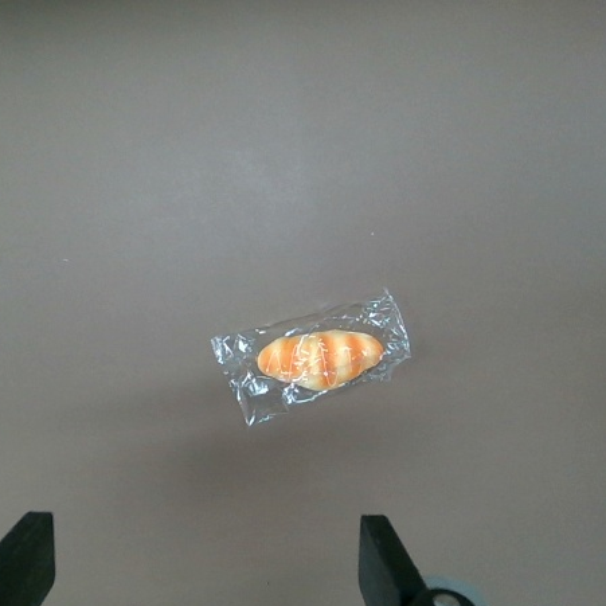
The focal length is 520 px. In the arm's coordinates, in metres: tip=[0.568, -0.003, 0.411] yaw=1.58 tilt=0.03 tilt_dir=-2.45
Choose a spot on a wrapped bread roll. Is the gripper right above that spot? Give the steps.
Wrapped bread roll: pixel (317, 358)
Going straight down, the gripper lands at: (234, 322)
Gap right in the picture ≈ 0.089 m
Gap up in the picture ≈ -0.036 m
Picture right, in the arm's axes = (cos(yaw), sin(yaw)) = (cos(1.58), sin(1.58)) = (-0.009, 1.000)
Picture up, in the arm's axes = (-sin(yaw), cos(yaw)) = (-1.000, -0.009)
Move = gap right × picture right + gap up × picture up = 0.089 × (-0.009, 1.000) + (-0.036) × (-1.000, -0.009) = (0.035, 0.089) m
Goal = tip + move = (0.568, -0.003) + (0.035, 0.089) = (0.603, 0.086) m
Distance to move = √(0.035² + 0.089²) = 0.096 m
Lined up (within 0.02 m)? 0.096 ≥ 0.02, so no
